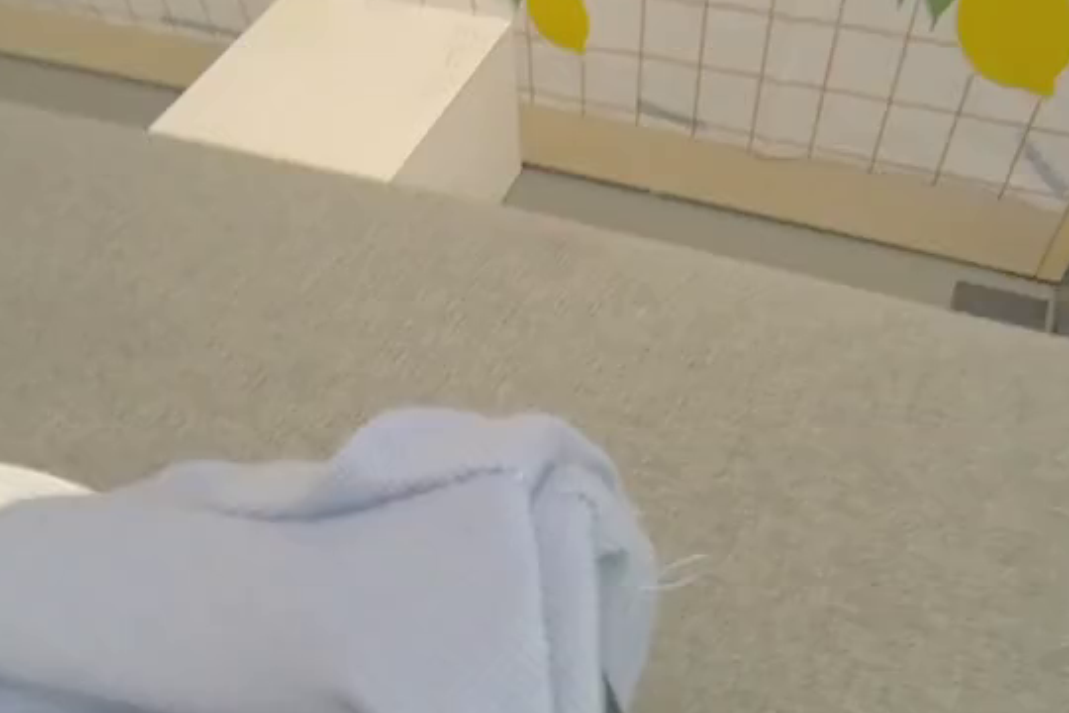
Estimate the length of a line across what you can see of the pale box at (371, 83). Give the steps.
True span ≈ 26.0 cm
Edges: (220, 56), (520, 111)
Span in the image = sqrt((520 - 220)^2 + (111 - 56)^2) = 305 px
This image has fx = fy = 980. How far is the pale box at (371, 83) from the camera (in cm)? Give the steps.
Distance from the camera = focal length * true span / span in the image = 980 * 26.0 / 305 = 83.5 cm
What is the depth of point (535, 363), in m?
0.301
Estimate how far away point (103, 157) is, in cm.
39.0
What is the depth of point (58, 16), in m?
1.045
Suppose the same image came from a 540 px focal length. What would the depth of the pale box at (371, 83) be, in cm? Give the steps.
Distance from the camera = focal length * true span / span in the image = 540 * 26.0 / 305 = 46.0 cm
